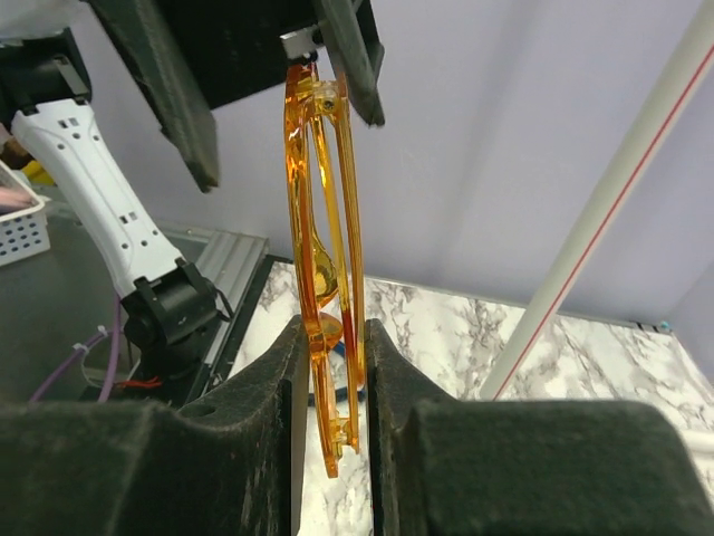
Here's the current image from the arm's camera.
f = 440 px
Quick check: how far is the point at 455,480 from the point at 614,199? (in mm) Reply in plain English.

Just about 363 mm.

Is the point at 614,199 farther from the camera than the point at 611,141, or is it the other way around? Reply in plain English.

The point at 611,141 sits farther back.

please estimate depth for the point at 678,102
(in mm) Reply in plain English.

I'd estimate 287 mm.

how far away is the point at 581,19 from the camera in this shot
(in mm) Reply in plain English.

It's roughly 526 mm from the lens.

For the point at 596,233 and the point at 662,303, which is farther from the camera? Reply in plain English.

the point at 662,303

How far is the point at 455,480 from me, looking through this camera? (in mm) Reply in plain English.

Looks like 31 mm.

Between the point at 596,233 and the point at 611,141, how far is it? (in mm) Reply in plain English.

It comes to 342 mm.

